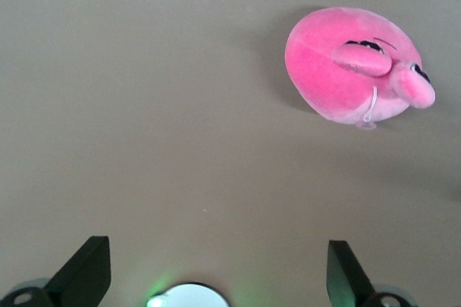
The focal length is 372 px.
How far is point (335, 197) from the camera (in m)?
0.633
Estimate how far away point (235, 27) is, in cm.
57.5
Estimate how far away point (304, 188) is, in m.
0.634
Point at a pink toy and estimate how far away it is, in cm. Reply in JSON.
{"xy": [354, 66], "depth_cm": 39.7}
